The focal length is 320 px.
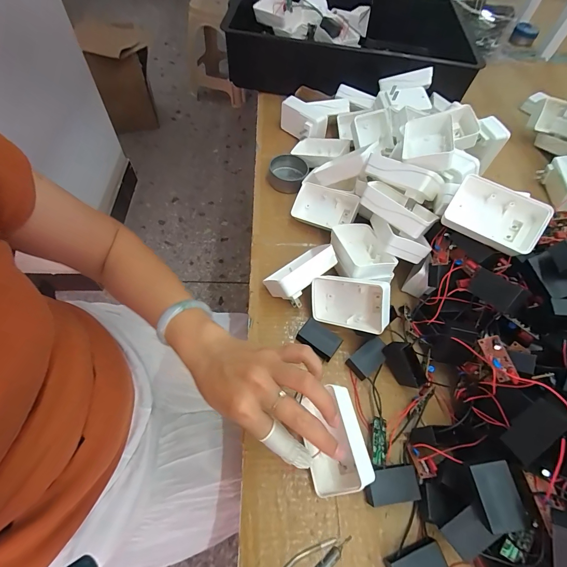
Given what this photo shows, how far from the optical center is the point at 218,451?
17.04 inches

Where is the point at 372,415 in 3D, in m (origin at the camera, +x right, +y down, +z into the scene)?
(0.096, 0.143, 0.342)

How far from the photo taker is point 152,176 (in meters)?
1.640

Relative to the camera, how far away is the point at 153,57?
2.218m

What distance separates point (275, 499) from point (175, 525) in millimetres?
193

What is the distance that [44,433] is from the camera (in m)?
0.314

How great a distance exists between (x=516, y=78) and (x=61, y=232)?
1.176 metres

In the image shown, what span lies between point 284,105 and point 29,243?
0.449 meters

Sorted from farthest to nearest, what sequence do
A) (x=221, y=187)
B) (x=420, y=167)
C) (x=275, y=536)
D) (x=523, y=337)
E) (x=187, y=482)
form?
(x=221, y=187) > (x=187, y=482) > (x=420, y=167) > (x=523, y=337) > (x=275, y=536)

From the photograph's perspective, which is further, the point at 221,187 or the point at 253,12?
the point at 221,187

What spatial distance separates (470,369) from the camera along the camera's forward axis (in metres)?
0.334

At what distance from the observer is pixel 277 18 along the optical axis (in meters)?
0.618

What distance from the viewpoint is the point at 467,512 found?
0.267 metres

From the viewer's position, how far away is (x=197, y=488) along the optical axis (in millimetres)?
411

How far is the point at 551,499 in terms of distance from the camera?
0.789 ft

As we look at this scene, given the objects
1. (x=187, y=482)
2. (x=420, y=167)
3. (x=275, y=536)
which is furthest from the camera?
(x=187, y=482)

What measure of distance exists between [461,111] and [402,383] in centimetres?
36.8

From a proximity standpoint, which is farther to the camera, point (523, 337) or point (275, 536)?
point (523, 337)

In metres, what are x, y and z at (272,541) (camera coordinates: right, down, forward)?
(-0.009, 0.231, 0.282)

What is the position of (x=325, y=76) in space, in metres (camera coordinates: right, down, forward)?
(0.081, -0.397, 0.607)

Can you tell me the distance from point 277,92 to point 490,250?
530 mm

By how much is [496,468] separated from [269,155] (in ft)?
1.730

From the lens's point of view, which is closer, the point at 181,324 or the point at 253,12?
the point at 181,324
